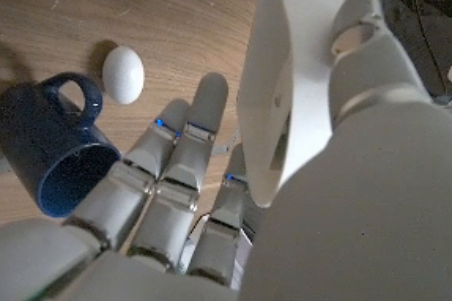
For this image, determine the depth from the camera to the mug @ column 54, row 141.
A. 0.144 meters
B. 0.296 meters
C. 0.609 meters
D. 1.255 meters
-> B.
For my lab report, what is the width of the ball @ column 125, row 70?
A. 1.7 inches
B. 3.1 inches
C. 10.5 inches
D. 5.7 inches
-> A.
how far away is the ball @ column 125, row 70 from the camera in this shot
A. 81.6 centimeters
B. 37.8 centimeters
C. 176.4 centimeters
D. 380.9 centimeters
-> B.
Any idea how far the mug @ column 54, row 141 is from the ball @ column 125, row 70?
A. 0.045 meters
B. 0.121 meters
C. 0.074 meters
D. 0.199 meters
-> B.
